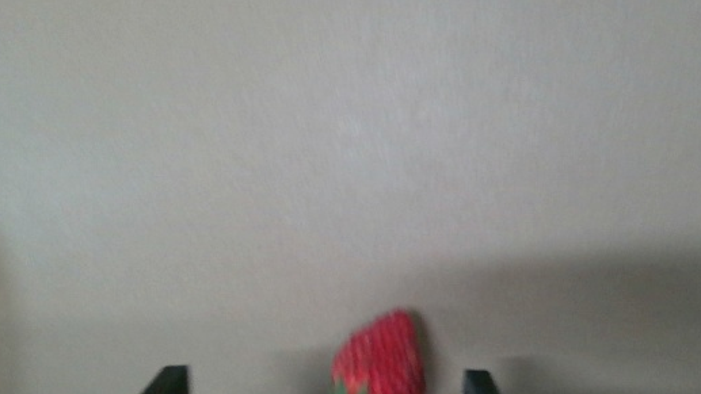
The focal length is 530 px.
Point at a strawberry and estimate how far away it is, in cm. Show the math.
Pixel: (378, 374)
Opposite edges: (331, 370), (425, 370)
Apparent span = 425 - 331 = 94 px
Actual span ≈ 3.2 cm
Depth = focal length * actual span / apparent span = 530 * 3.2 / 94 = 18.0 cm
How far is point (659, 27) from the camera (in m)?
0.163
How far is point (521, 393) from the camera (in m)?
0.179
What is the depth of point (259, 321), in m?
0.207
